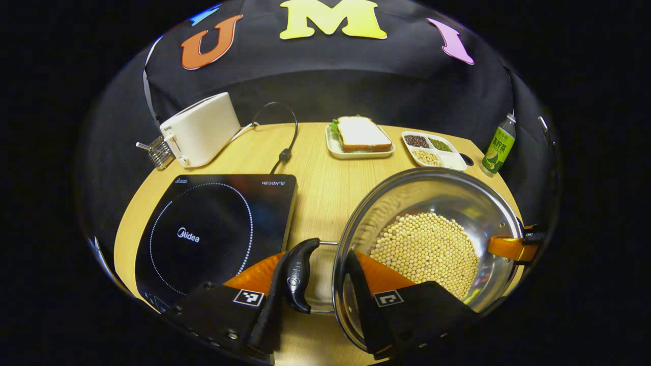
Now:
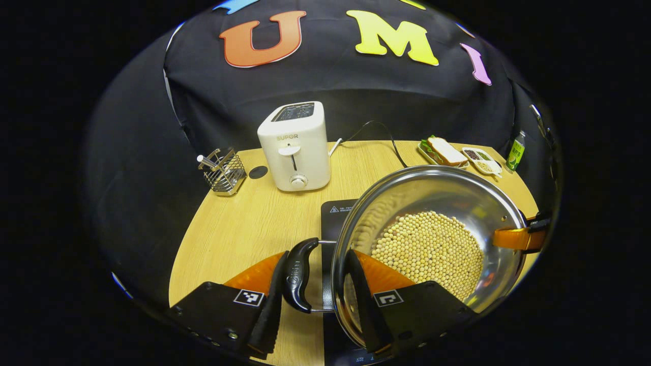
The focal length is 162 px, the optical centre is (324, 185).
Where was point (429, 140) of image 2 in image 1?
[342, 120]
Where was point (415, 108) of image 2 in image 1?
[349, 87]
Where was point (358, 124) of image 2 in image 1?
[281, 109]
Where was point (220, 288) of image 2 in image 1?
on the gripper
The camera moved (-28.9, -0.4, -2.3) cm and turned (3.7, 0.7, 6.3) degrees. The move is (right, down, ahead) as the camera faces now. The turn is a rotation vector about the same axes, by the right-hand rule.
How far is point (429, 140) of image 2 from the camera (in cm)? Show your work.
Match in image 1: (342, 120)
Lens distortion: too large to triangulate
Depth: about 39.0 cm
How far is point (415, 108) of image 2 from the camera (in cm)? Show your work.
Match in image 1: (349, 87)
Lens distortion: too large to triangulate
Depth: about 45.5 cm
